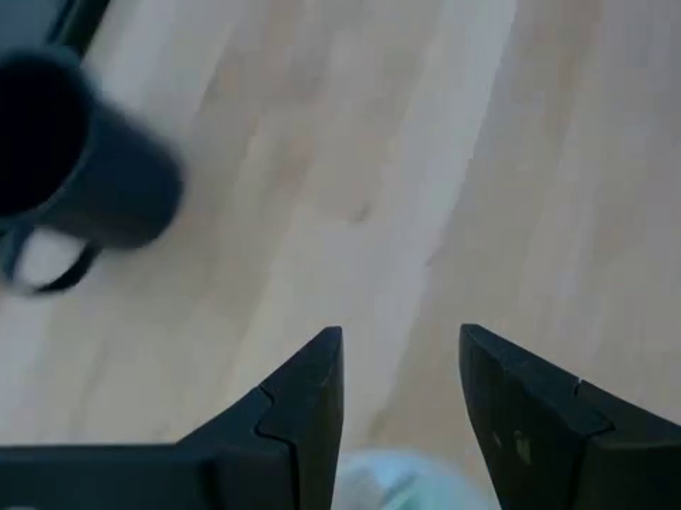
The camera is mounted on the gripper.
| EE-frame vertical error the dark blue handled mug seen at (50, 165) | Up by 13 mm |
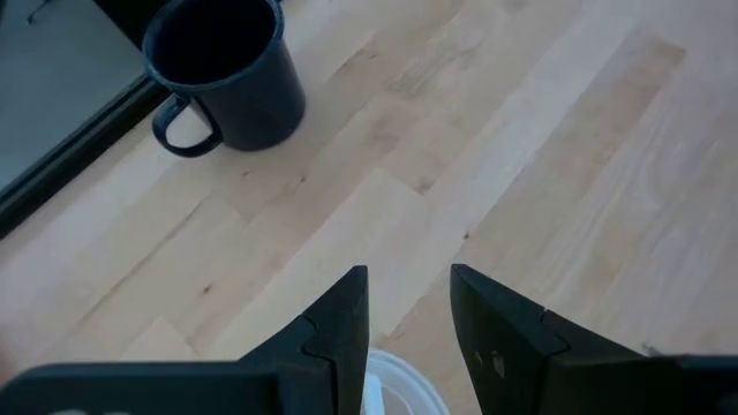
| EE-frame vertical error the dark blue handled mug seen at (216, 53) | Up by 74 mm |
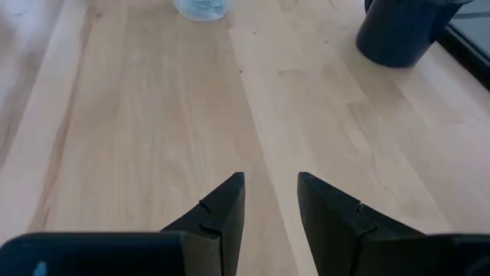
| EE-frame vertical error the dark blue handled mug seen at (403, 24) | Up by 80 mm |
